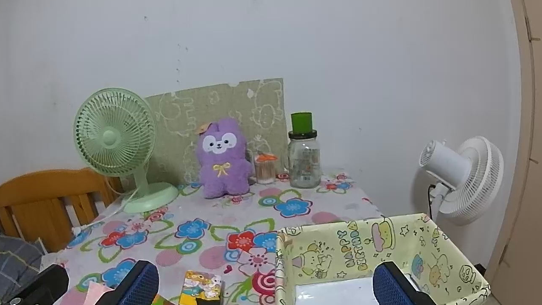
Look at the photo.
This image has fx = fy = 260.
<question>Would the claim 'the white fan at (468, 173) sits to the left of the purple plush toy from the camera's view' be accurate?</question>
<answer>no</answer>
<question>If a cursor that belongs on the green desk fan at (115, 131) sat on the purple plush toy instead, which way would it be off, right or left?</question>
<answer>right</answer>
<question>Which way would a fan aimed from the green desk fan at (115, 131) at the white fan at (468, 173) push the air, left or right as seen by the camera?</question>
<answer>right</answer>
